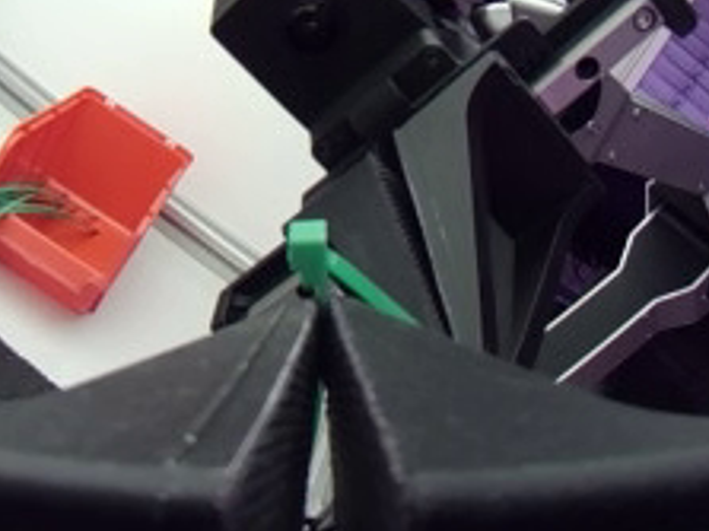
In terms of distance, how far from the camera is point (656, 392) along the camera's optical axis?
1374 mm

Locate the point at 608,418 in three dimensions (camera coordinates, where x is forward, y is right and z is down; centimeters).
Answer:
(5.5, 2.0, 1.3)

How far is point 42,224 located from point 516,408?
28.25 inches

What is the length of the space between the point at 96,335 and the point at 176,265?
0.203 metres

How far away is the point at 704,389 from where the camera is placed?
1334mm

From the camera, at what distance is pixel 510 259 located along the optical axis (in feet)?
0.561

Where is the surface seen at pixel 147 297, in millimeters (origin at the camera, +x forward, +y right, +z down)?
(731, -213, 37)

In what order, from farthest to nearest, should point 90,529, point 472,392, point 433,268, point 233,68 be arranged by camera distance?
1. point 233,68
2. point 433,268
3. point 472,392
4. point 90,529

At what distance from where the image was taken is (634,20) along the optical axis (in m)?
0.164

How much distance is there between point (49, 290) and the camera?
2.003 feet

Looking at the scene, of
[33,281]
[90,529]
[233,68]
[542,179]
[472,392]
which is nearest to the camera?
[90,529]

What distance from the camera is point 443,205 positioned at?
148 mm

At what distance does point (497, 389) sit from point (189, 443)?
2.9 cm

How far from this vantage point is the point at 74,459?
42mm

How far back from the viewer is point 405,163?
0.162 meters

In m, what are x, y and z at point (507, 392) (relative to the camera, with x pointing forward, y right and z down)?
(0.066, 0.014, 0.012)

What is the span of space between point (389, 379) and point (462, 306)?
6.2 cm

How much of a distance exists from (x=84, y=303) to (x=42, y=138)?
16.4 cm

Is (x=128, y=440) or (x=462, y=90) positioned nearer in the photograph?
(x=128, y=440)

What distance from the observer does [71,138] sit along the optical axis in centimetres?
73.5

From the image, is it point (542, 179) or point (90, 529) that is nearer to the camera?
point (90, 529)

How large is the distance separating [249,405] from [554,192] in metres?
0.129

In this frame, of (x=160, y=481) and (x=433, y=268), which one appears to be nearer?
(x=160, y=481)
